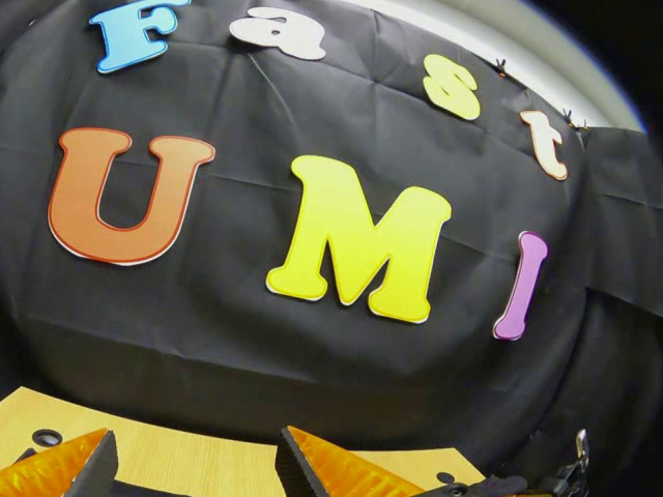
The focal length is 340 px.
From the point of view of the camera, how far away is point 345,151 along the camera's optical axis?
641mm

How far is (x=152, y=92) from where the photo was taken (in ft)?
1.80

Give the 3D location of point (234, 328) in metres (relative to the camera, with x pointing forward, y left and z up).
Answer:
(0.534, 0.163, -0.156)

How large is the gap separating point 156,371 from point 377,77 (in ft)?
2.84

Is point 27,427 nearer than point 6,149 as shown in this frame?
Yes

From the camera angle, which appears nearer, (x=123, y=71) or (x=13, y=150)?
(x=13, y=150)

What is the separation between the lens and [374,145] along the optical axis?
26.16 inches

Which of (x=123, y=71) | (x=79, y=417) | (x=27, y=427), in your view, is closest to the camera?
(x=27, y=427)

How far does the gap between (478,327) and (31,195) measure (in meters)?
1.01

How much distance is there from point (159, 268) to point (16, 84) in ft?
2.08

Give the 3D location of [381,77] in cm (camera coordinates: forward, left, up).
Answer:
(70.6, -16.5, 46.5)

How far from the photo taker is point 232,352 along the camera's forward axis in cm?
52.6

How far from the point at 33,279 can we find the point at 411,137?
85.0 cm

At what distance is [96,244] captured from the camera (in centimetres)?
47.8

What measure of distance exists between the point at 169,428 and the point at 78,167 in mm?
621

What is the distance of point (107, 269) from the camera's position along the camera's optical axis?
0.48 metres

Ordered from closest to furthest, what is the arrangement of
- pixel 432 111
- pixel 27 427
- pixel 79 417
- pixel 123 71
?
1. pixel 27 427
2. pixel 79 417
3. pixel 123 71
4. pixel 432 111

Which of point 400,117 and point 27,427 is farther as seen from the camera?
point 400,117

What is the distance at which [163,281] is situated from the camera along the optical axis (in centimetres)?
50.7

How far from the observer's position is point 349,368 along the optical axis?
59.5cm

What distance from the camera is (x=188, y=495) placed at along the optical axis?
0.31 meters

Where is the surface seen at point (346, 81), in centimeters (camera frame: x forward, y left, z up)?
(67.4, -7.3, 42.7)

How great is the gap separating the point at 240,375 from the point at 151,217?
1.180ft
